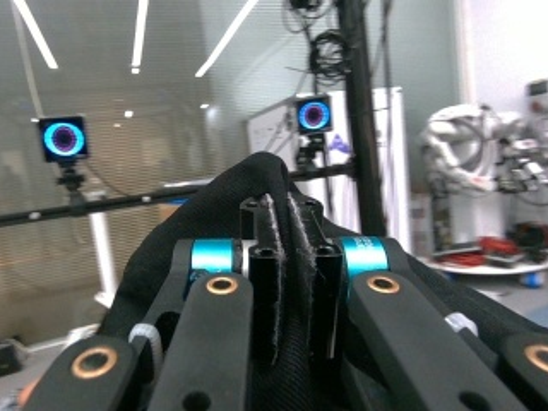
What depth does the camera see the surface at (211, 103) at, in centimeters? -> Approximately 270.4 cm
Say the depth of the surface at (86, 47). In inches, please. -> Approximately 91.9 in
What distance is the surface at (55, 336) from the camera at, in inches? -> Approximately 95.1 in
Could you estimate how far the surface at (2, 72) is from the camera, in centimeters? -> Approximately 214.5 cm
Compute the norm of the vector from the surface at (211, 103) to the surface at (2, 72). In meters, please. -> Approximately 1.343 m
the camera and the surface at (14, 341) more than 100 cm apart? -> Yes
